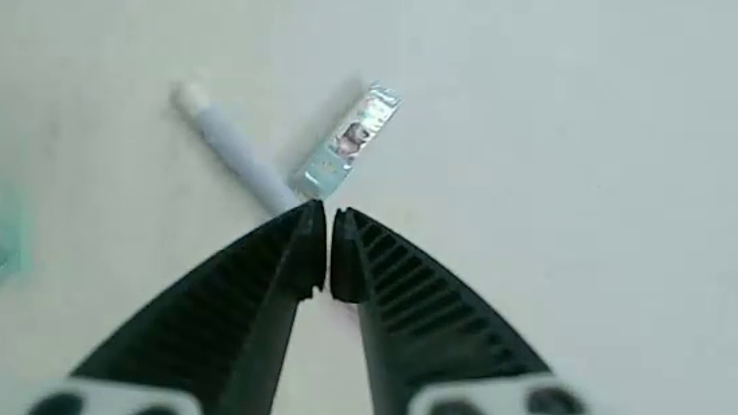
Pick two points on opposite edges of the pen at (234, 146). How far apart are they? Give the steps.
True size ≈ 1.5 cm
Opposite edges: (219, 160), (245, 136)
Size in the image = sqrt((245 - 219)^2 + (160 - 136)^2) = 35 px
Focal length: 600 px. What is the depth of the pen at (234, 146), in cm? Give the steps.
Depth = focal length * true size / size in the image = 600 * 1.5 / 35 = 25.7 cm
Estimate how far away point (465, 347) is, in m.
0.09
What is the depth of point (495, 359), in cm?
8.9
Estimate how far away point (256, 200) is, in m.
0.26
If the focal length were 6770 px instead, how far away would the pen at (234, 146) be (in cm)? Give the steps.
Depth = focal length * true size / size in the image = 6770 * 1.5 / 35 = 290.1 cm
